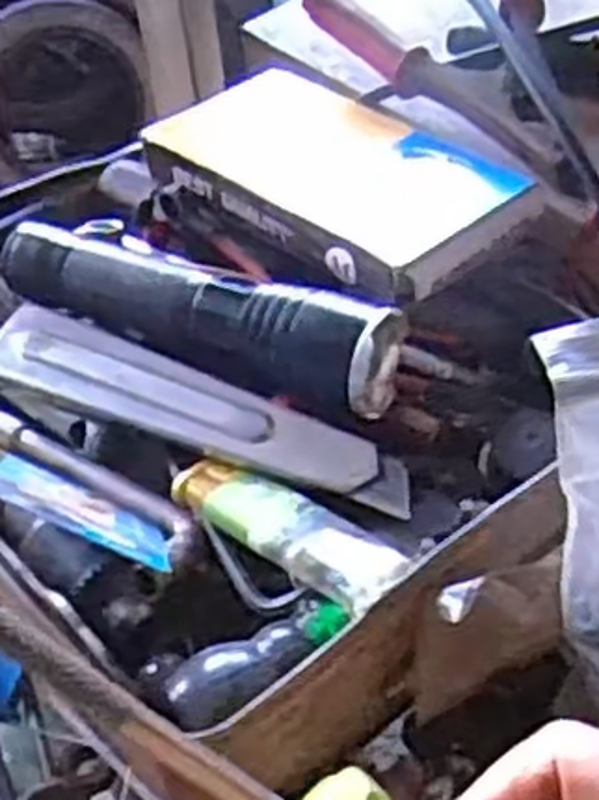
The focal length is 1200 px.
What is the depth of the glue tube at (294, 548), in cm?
35.3
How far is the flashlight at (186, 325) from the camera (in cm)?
39.8
